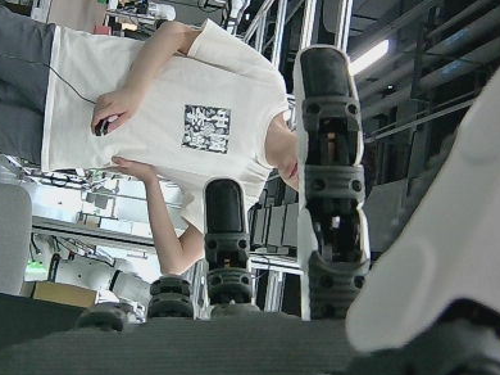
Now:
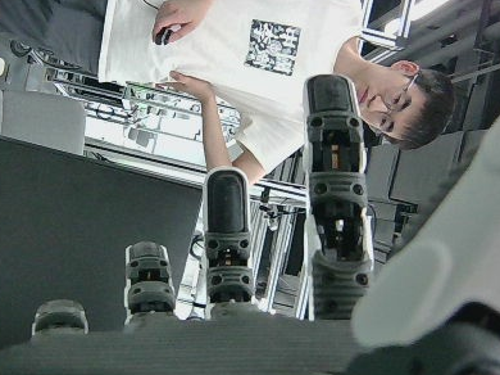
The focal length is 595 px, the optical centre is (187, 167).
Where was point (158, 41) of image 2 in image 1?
[97, 133]
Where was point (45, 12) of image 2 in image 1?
out of view
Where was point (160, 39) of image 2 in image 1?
[99, 130]
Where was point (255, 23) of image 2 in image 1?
[188, 108]
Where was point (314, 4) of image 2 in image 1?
[242, 87]
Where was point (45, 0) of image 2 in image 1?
out of view
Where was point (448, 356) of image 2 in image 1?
on the gripper
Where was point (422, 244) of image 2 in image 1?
on the gripper
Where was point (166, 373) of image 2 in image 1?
on the gripper
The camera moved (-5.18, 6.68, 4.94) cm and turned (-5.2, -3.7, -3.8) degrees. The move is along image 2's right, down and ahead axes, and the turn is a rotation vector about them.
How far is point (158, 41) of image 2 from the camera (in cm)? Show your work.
In image 1: (97, 133)
Lens distortion: small
With the camera's turn undone = (97, 133) rotated by (5.2, 3.7, 3.8) degrees = (140, 74)
Disparity in y = 74 − 41 = 33 px
Pixels from centre = 74 − 167 = -93 px
Depth = (focal length × move down − pixels from centre × move ahead) / disparity = (595 × 6.68 − (-93) × 4.94) / 33 = (3974.6 − (-459.42)) / 33 = 4434.02 / 33 = 134.4 cm
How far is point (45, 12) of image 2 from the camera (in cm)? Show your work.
In image 1: out of view, so can't triangulate
Estimated depth ≈ 141.6 cm
